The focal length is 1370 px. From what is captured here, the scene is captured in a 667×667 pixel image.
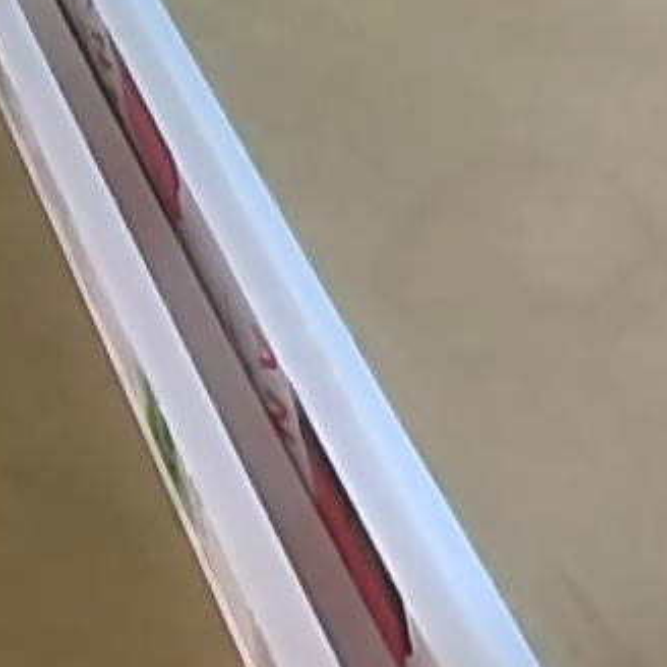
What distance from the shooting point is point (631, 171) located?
0.675 metres

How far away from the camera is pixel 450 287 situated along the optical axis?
63.2 cm

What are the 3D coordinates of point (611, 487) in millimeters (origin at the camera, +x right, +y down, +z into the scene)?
(115, 63, 565)

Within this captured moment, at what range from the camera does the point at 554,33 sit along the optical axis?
2.467 feet

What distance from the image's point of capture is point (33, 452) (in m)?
0.580

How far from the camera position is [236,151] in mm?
615

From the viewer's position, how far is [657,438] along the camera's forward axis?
1.910ft

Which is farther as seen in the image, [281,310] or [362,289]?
[362,289]

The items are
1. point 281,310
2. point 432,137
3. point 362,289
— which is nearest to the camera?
point 281,310

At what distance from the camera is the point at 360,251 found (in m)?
0.641

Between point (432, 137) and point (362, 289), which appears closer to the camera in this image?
point (362, 289)

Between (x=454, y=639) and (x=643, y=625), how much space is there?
94mm

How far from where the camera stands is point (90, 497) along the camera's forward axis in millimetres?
568

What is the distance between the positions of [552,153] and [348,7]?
0.517 feet

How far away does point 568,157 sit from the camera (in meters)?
0.685

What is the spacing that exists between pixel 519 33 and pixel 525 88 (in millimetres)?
47

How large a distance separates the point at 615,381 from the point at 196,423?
196 mm

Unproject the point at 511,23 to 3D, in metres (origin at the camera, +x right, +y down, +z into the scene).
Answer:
(0.100, -0.175, 0.757)

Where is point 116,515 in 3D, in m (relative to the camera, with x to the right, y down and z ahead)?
(-0.086, 0.072, 0.561)

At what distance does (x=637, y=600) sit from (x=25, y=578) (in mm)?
237

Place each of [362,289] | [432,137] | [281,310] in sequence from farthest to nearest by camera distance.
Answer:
[432,137], [362,289], [281,310]

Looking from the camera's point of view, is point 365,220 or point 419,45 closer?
point 365,220

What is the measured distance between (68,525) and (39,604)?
0.034 m
